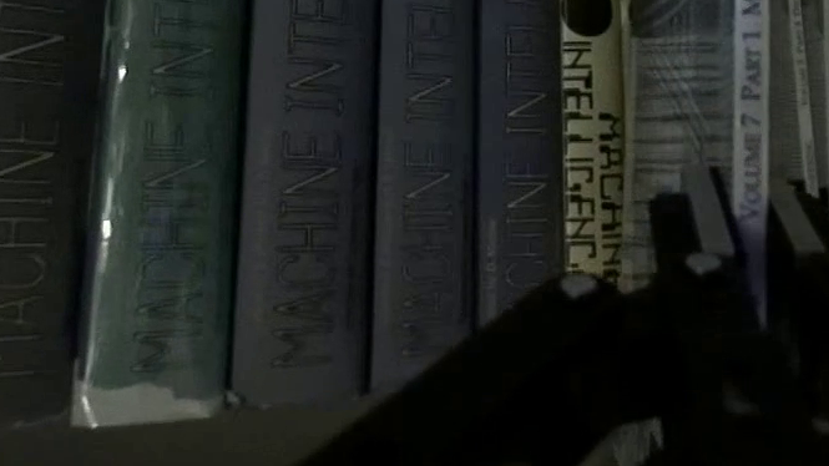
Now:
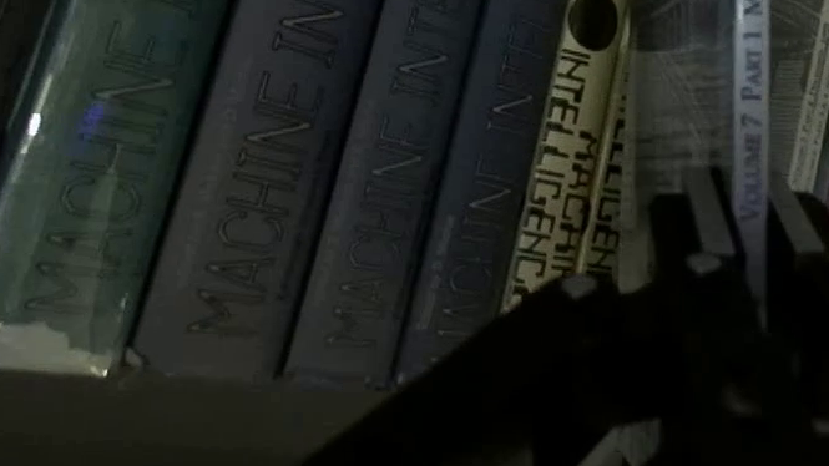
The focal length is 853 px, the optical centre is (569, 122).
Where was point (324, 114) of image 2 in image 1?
[347, 155]
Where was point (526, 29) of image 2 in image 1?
[523, 34]
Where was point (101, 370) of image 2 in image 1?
[206, 413]
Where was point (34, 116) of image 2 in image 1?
[104, 214]
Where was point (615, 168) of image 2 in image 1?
[642, 142]
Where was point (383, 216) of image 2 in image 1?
[426, 233]
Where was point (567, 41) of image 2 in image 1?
[566, 34]
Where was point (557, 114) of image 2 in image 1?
[572, 103]
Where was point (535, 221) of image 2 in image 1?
[575, 207]
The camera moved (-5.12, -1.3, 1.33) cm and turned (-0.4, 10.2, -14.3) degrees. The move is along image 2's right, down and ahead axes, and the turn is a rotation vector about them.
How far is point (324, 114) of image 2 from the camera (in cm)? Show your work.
Match in image 1: (347, 155)
Lens distortion: small
Corrected for the turn = (347, 155) rotated by (0.4, -10.2, 14.3) degrees = (176, 72)
Parallax in x = 176 - 324 = -148 px
Pixels from centre = 176 - 569 = -393 px
Depth = (focal length * move right - pixels from centre * move ahead) / parallax = (853 * (-5.12) - (-393) * 1.33) / (-148) = (-4367.36 - (-522.69)) / (-148) = -3844.67 / (-148) = 26.0 cm
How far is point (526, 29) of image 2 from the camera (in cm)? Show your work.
Match in image 1: (523, 34)
Lens distortion: small
Corrected for the turn = (523, 34) rotated by (0.4, -10.2, 14.3) degrees = (394, -2)
Parallax in x = 394 - 526 = -132 px
Pixels from centre = 394 - 569 = -175 px
Depth = (focal length * move right - pixels from centre * move ahead) / parallax = (853 * (-5.12) - (-175) * 1.33) / (-132) = (-4367.36 - (-232.75)) / (-132) = -4134.61 / (-132) = 31.3 cm
